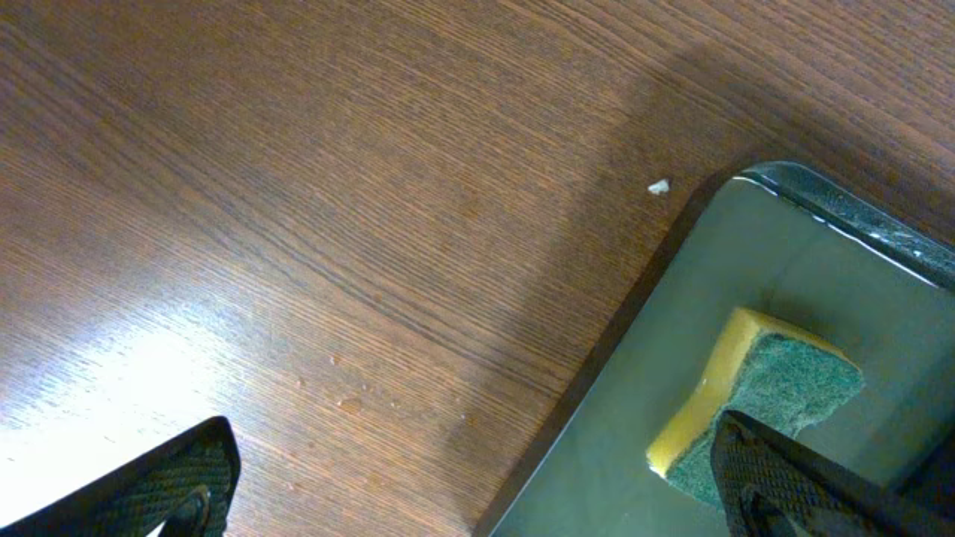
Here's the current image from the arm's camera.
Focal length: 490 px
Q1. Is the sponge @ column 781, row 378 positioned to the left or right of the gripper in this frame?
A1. right

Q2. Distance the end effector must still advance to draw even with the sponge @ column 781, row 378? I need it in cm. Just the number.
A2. 10.4

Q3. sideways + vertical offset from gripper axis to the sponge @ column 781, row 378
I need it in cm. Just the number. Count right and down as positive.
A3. [13.8, 6.8]

